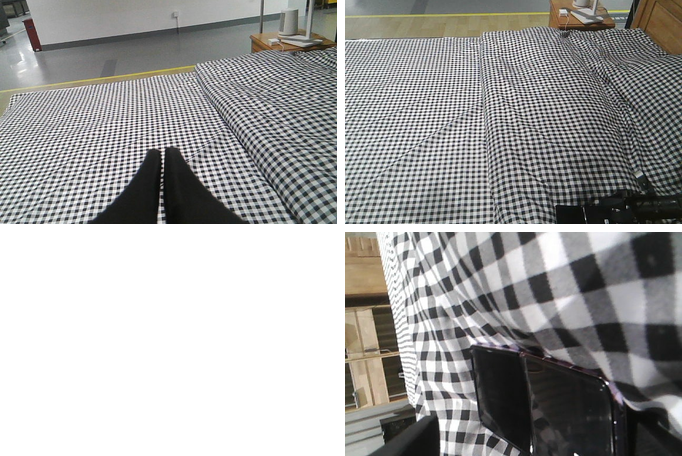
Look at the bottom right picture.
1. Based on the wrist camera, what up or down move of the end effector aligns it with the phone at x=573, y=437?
0.9 centimetres down
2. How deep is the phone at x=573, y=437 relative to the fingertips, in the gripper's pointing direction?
1.2 centimetres
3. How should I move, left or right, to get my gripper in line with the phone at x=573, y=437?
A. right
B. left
A
